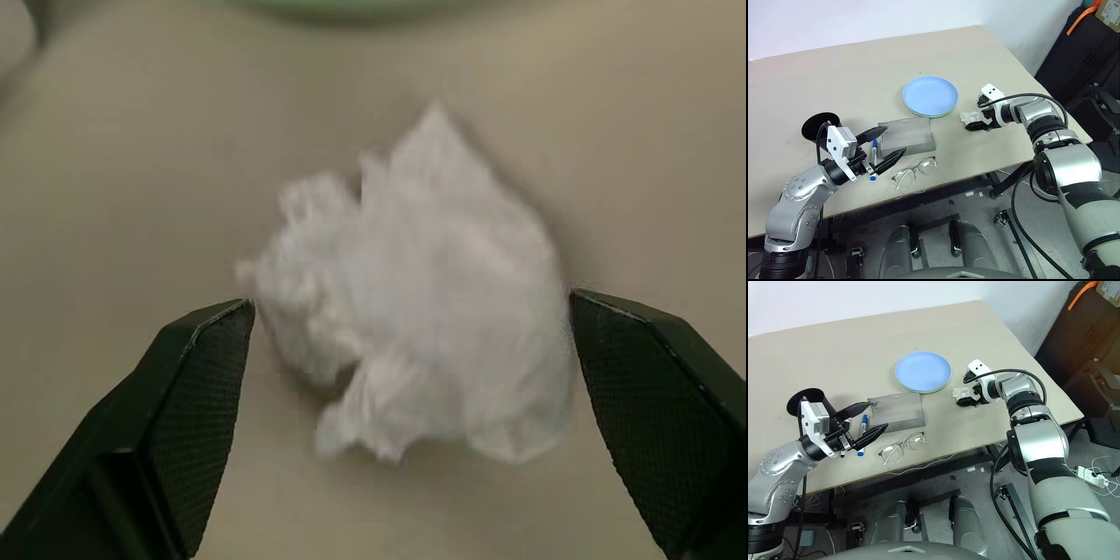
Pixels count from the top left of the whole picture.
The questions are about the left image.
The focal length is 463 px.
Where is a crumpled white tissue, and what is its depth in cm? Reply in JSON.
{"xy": [427, 298], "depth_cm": 9.9}
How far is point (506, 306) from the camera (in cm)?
9.6
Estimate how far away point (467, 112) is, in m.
0.120
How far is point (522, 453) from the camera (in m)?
0.092
